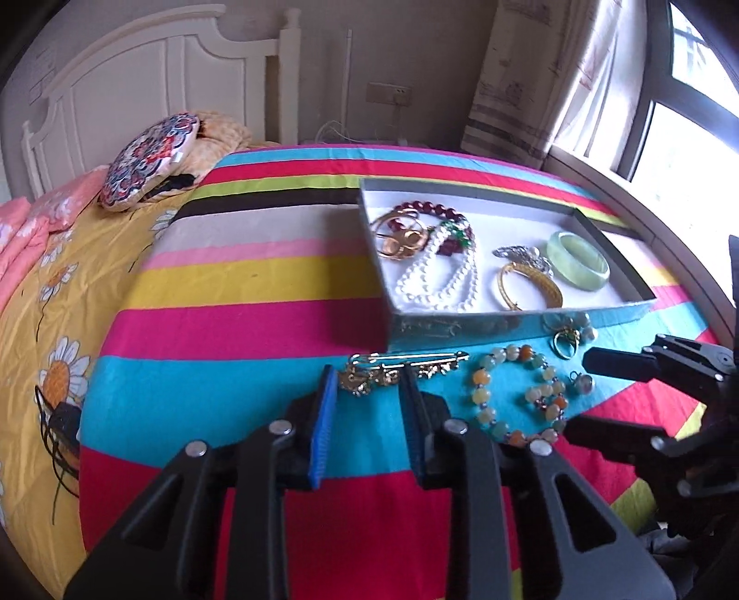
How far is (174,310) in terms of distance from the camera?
0.541 feet

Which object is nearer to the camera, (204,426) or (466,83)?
(204,426)

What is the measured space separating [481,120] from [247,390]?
101.5 centimetres

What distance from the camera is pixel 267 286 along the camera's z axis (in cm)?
18.8

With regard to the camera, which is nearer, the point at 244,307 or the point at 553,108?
the point at 244,307

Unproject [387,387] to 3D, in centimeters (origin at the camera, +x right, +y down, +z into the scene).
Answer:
(1.0, 4.4, 14.4)

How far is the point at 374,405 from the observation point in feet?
0.449

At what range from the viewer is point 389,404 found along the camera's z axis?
0.138 meters

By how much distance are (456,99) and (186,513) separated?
4.379 ft

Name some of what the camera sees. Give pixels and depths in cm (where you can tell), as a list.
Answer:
- gold pin brooch (394, 368)
- patterned round cushion (148, 162): 50.0 cm
- white headboard (153, 79)
- white floor (526, 293): 20.3 cm
- multicolour bead bracelet (517, 397)

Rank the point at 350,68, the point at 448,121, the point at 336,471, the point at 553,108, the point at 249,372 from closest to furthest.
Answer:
the point at 336,471
the point at 249,372
the point at 553,108
the point at 350,68
the point at 448,121

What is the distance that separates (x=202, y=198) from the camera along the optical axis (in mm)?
279

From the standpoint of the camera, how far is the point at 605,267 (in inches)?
8.61

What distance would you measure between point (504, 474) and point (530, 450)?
0.010 m

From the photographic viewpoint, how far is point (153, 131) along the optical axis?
56.6cm

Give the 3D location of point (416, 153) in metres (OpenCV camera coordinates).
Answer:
(0.085, -0.263, 0.442)

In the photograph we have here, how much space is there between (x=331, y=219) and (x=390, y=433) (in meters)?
0.195

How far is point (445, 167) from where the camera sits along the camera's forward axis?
40.6 centimetres
